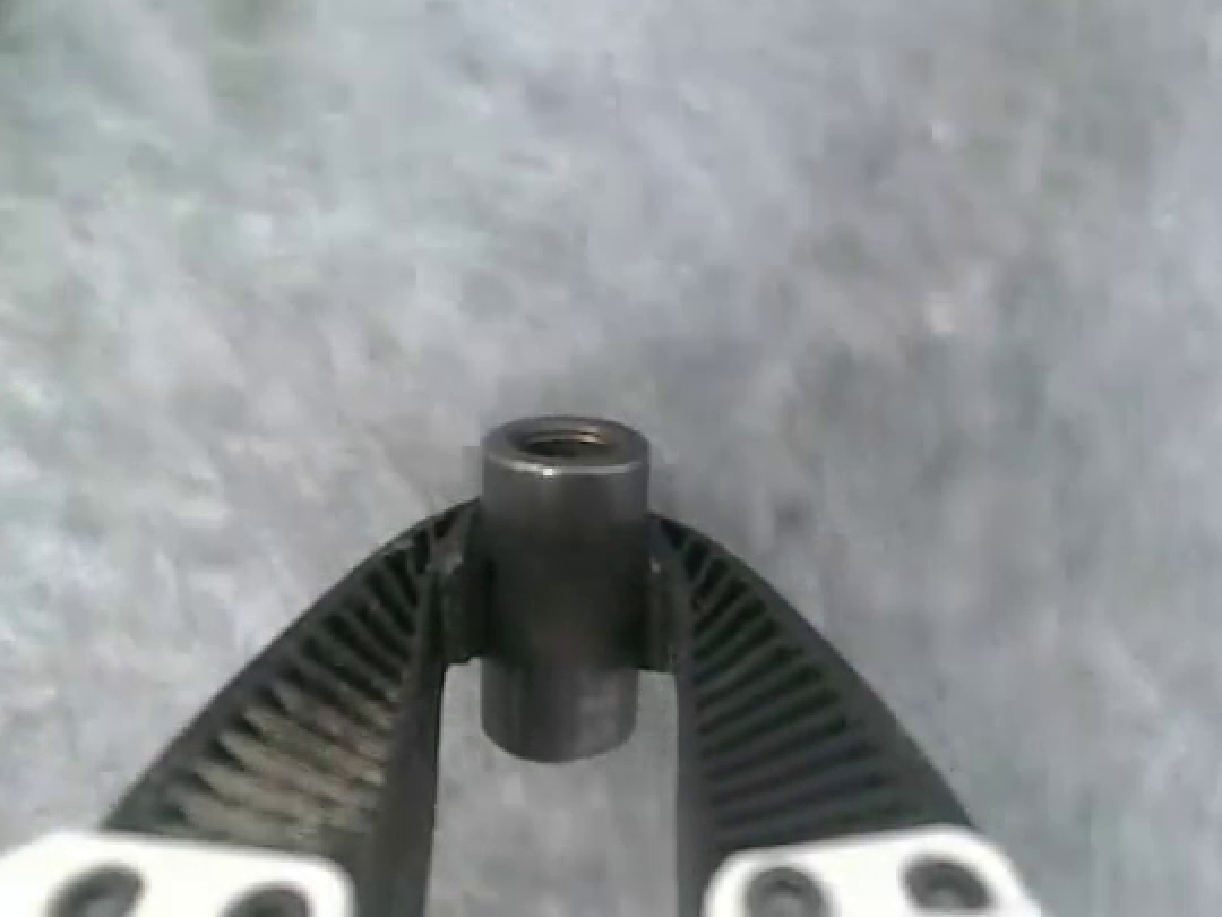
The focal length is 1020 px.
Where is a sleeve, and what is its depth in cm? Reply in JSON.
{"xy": [564, 601], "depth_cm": 11.2}
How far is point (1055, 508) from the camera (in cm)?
13.6
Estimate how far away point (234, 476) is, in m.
0.123
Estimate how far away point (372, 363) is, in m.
0.125
